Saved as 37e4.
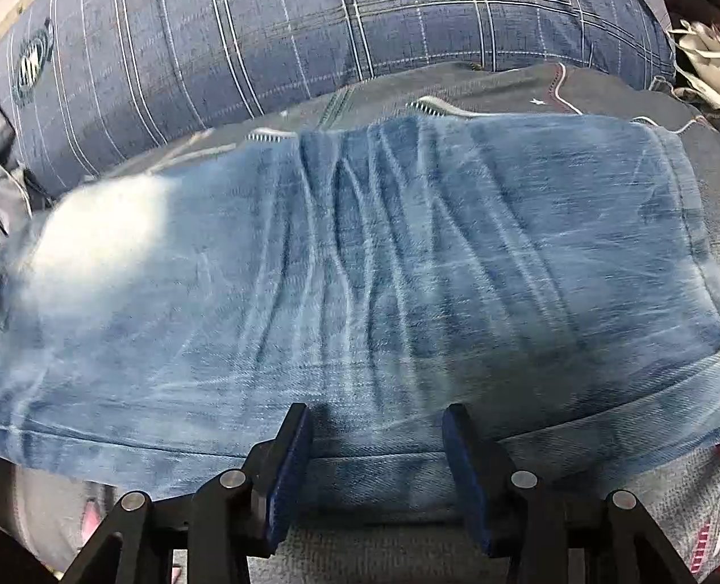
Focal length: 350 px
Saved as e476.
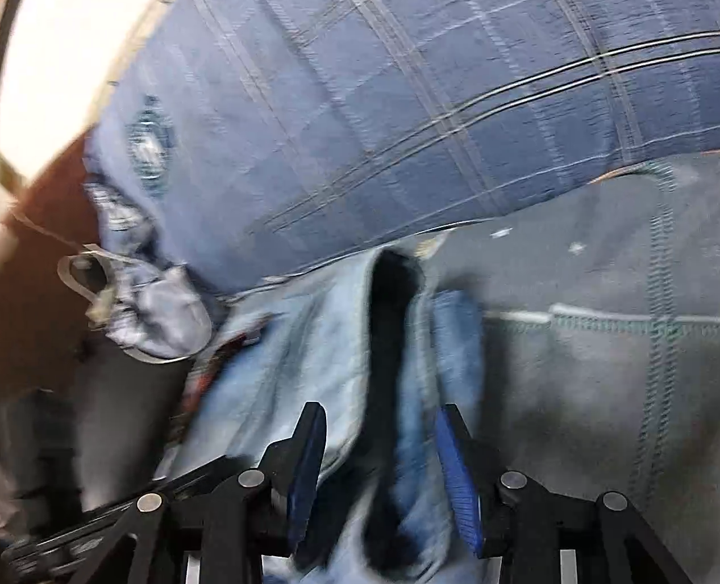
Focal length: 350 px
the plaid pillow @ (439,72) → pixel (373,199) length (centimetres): 14.6
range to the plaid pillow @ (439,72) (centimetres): 25.2
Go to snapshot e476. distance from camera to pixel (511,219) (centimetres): 28.8
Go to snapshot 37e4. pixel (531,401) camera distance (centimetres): 10.0
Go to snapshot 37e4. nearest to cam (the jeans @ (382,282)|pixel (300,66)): jeans @ (382,282)
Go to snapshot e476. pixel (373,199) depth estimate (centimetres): 35.1
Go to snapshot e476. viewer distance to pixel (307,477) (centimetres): 7.9
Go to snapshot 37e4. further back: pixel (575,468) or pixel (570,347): pixel (570,347)
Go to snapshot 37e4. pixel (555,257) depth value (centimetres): 12.8
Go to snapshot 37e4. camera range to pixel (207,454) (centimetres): 10.9
